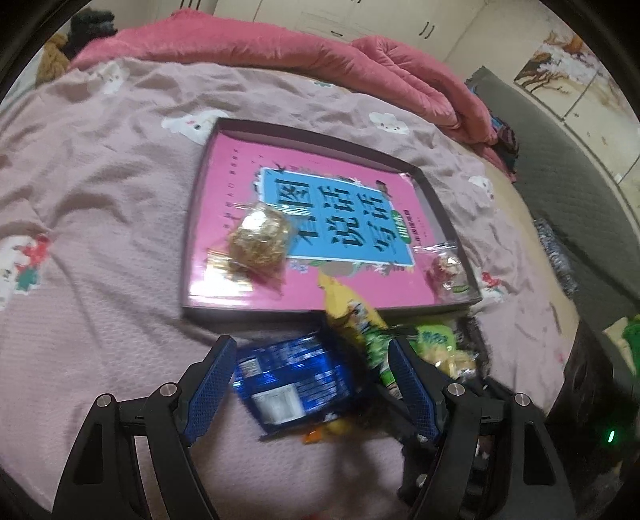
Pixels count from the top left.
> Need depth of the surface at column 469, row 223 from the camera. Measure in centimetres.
Looks like 35.6cm.
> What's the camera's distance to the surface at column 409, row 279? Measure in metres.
About 0.248m.
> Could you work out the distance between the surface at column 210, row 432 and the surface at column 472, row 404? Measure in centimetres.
Straight line: 14.2cm.
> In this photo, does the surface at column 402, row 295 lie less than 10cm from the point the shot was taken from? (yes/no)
No.
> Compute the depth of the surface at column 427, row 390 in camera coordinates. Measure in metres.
That's 0.073m.
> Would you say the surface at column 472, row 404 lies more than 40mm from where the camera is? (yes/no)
Yes.
